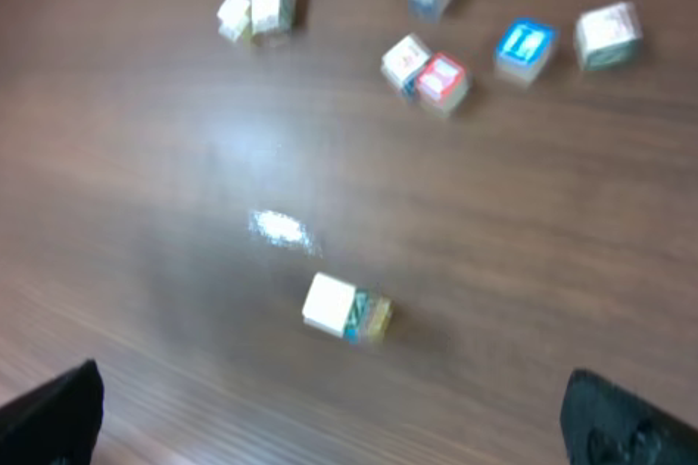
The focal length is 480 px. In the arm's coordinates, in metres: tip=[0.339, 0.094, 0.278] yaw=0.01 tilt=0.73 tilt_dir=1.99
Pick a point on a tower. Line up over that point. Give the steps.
Tower: pixel (345, 311)
Going straight down, the gripper lands at: (460, 346)
Error right in the image ≈ -0.062 m
Error up in the image ≈ 0.024 m
Image right, in the arm's axes = (cos(yaw), sin(yaw)) = (cos(0.01), sin(0.01)) = (1.000, 0.010)
Image up, in the arm's axes = (-sin(yaw), cos(yaw)) = (-0.010, 1.000)
Move = error right · image right + error up · image up = -0.062 · (1.000, 0.010) + 0.024 · (-0.010, 1.000) = (-0.062, 0.023) m
New position = tip + move = (0.339, 0.094) + (-0.062, 0.023) = (0.277, 0.117) m
Length of the move = √((-0.062)² + 0.023²) = 0.066 m
Lined up before the move (within 0.02 m)? 0.066 ≥ 0.02, so no
